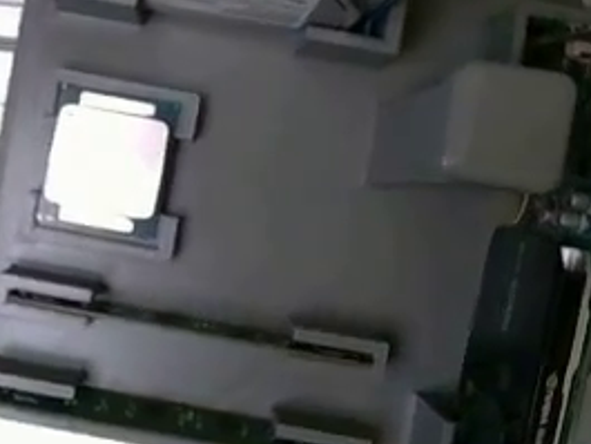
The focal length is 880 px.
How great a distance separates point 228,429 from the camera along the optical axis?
335 mm

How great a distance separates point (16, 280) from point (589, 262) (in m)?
0.19

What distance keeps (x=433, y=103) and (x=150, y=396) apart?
0.17m

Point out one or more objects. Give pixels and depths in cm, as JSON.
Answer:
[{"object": "processor chip", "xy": [108, 161], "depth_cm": 32.3}, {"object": "grey holder", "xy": [262, 217], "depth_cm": 34.4}, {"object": "green expansion card", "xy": [560, 264], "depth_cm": 28.3}]

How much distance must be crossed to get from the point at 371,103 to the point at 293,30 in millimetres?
47

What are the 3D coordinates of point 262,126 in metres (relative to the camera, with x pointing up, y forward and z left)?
(0.038, 0.343, 0.014)

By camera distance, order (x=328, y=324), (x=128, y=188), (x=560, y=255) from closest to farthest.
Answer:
(x=560, y=255), (x=128, y=188), (x=328, y=324)

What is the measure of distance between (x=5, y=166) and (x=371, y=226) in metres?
0.14

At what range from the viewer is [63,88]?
0.32 meters

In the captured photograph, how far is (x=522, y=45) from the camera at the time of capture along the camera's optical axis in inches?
12.53

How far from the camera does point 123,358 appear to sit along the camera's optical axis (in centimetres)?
34.0

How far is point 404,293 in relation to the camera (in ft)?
1.16

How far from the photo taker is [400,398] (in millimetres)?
353

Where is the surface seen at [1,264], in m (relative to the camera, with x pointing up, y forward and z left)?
(-0.017, 0.333, 0.115)

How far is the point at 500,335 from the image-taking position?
31.0 cm

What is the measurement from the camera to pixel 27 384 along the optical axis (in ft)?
1.03

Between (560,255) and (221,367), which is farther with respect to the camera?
(221,367)

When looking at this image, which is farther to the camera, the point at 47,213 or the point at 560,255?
the point at 47,213
